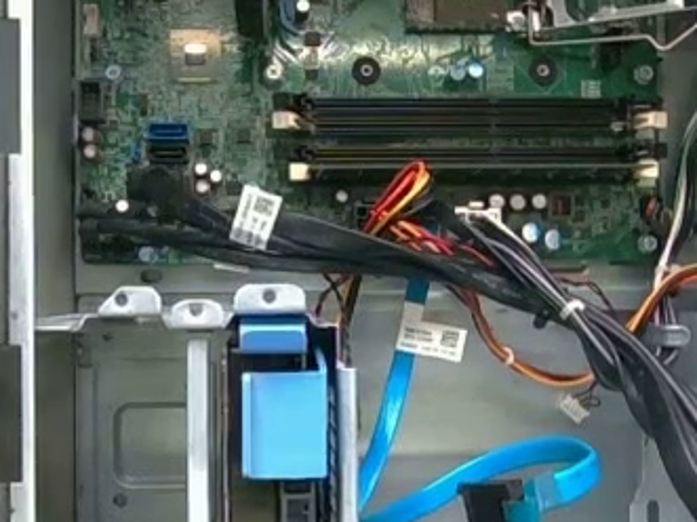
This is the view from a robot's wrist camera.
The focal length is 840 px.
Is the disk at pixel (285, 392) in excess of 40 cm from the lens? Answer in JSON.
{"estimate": false}
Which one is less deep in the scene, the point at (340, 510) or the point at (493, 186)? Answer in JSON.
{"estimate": "point at (340, 510)"}
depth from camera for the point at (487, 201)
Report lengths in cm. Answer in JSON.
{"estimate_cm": 35.3}
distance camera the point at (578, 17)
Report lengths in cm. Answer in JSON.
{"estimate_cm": 36.3}
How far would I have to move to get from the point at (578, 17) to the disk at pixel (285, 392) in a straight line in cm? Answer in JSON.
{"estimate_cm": 23.6}
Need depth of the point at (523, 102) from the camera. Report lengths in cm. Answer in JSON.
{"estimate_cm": 35.3}
